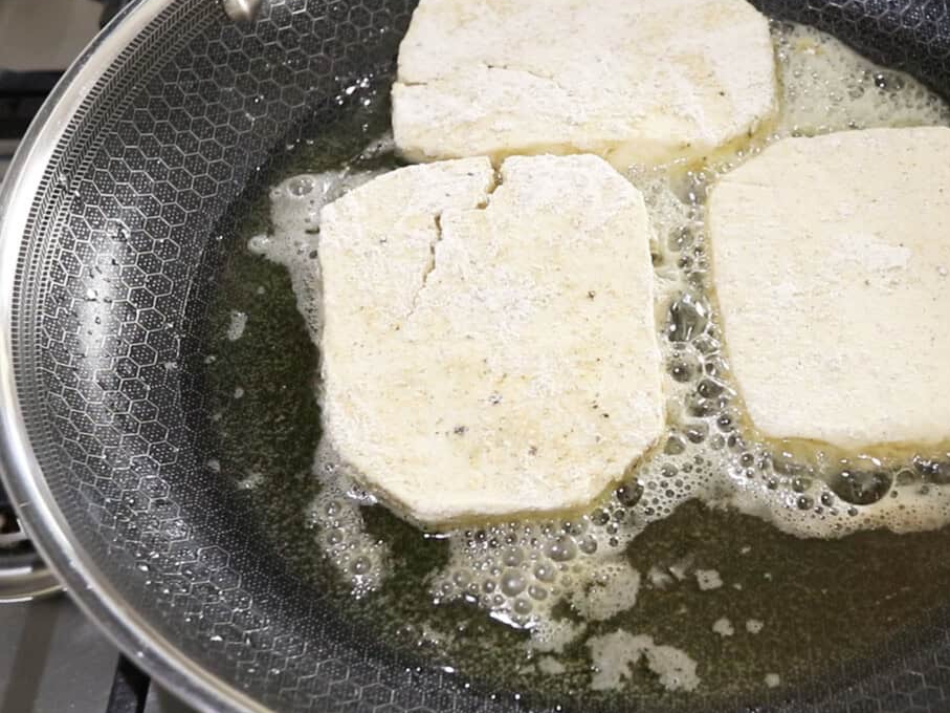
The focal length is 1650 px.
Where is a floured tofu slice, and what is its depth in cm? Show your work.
Location: (580, 59)
Opposite edges: (400, 63), (773, 56)
Size in pixels = √((773 - 400)² + (63 - 56)²) = 373 px
Physical size ≈ 10.0 cm
Depth = focal length · physical size / size in pixels = 1650 · 10.0 / 373 = 44.2 cm
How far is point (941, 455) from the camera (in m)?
0.395
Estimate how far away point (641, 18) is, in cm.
44.8
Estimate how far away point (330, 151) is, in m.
0.443
